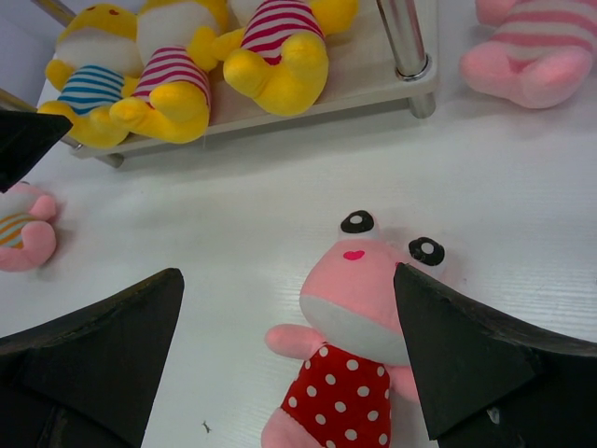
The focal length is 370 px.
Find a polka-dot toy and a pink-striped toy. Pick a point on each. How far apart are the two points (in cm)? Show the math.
Polka-dot toy: at (337, 399), depth ≈ 26.0 cm
Pink-striped toy: at (535, 61), depth ≈ 27.2 cm
Offset in the image plane ≈ 28.8 cm
Depth offset = 27.2 − 26.0 = 1.2 cm
Distance = √(offset in the image plane² + depth offset²) = √(28.8² + 1.2²) = 28.8 cm
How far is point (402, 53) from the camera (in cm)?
29.2
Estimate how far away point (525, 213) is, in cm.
30.3
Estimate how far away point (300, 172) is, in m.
0.41
